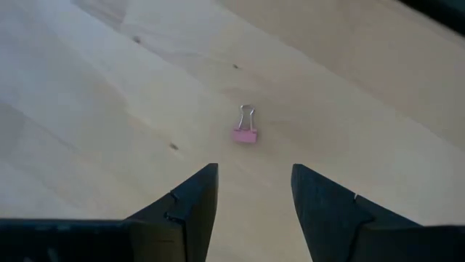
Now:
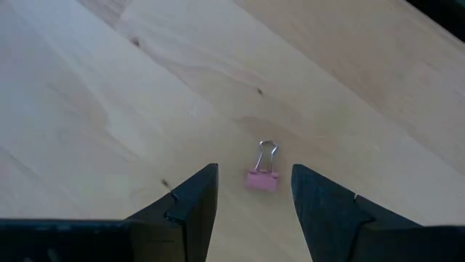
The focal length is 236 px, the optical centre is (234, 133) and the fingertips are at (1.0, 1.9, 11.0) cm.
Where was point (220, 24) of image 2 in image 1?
[201, 18]
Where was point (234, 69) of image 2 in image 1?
[216, 53]
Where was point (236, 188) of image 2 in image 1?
[225, 144]
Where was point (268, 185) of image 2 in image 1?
[250, 139]
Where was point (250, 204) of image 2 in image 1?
[237, 155]
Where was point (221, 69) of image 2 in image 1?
[205, 53]
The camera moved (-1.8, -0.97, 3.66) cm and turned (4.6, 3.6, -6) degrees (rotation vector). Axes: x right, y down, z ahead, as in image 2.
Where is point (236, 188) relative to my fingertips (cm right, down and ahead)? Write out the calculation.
In image 1: (225, 144)
Lens distortion: small
Without the rotation = (225, 144) rotated by (-4.6, -3.6, 6) degrees = (208, 161)
Shift in x = 208 - 236 = -28 px
Pixels from centre = 208 - 234 = -26 px
Depth = (focal length * move right - pixels from centre * move ahead) / shift = (236 * (-1.8) - (-26) * 3.66) / (-28) = (-424.8 - (-95.16)) / (-28) = -329.64 / (-28) = 11.8 cm
Right of the camera = (x - centre x) * depth / focal length = (236 - 234) * 11.8 / 236 = 0.1 cm
Down from the camera = (y - centre y) * depth / focal length = (188 - 133) * 11.8 / 236 = 2.8 cm
Offset = (right, down, depth) - fingertips = (0.1, 2.8, 11.8) - (1.0, 1.9, 11.0) = (-0.9, 0.9, 0.8) cm
If I closed now, would that point be between the fingertips? maybe
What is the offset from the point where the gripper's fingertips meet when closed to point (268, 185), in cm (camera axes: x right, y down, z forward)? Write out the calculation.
In image 1: (250, 139)
Lens distortion: small
Without the rotation = (250, 139) rotated by (-4.6, -3.6, 6) degrees = (234, 159)
Shift in x = 234 - 268 = -34 px
Pixels from centre = 234 - 234 = 0 px
Depth = (focal length * move right - pixels from centre * move ahead) / shift = (236 * (-1.8) - 0 * 3.66) / (-34) = (-424.8 - 0) / (-34) = -424.8 / (-34) = 12.5 cm
Right of the camera = (x - centre x) * depth / focal length = (268 - 234) * 12.5 / 236 = 1.8 cm
Down from the camera = (y - centre y) * depth / focal length = (185 - 133) * 12.5 / 236 = 2.8 cm
Offset = (right, down, depth) - fingertips = (1.8, 2.8, 12.5) - (1.0, 1.9, 11.0) = (0.8, 0.9, 1.5) cm
If I closed now, would that point be between the fingertips? maybe
